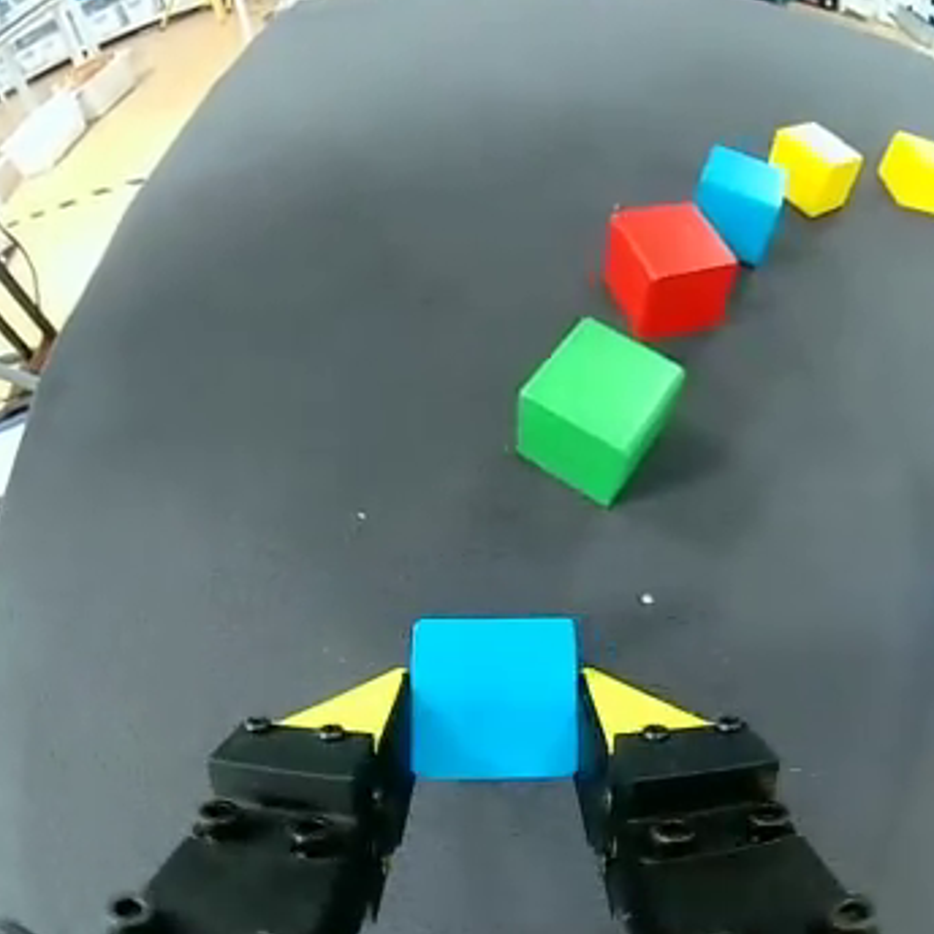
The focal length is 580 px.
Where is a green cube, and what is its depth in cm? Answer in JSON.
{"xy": [595, 405], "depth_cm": 12.9}
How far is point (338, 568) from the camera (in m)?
0.14
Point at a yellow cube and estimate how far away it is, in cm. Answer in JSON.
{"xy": [916, 169], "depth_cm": 20.3}
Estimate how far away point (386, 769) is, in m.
0.08
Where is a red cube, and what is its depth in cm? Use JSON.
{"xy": [669, 264], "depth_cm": 15.1}
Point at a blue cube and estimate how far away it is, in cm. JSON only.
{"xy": [492, 680], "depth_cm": 9.6}
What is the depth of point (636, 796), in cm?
6.6
